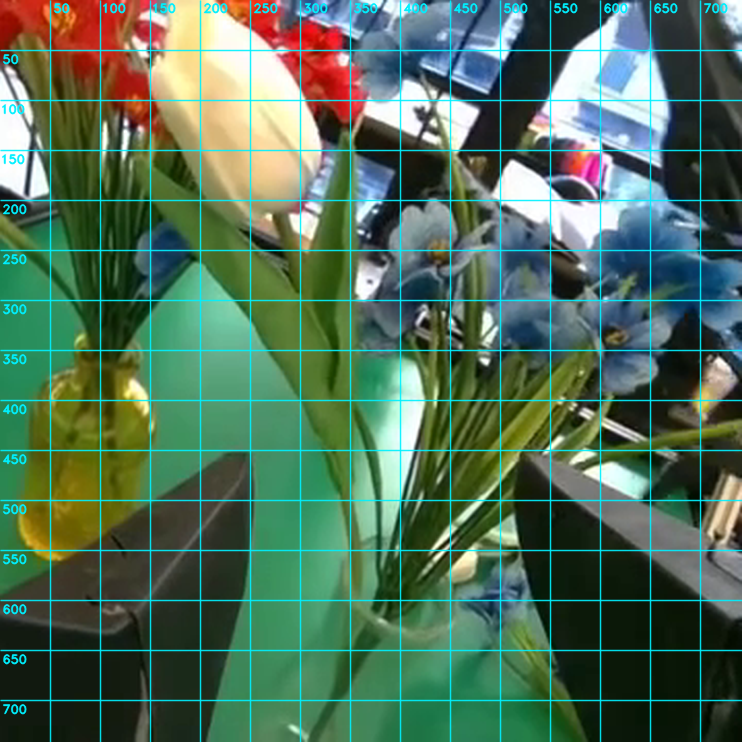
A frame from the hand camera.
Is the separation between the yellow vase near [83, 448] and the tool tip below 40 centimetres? Yes
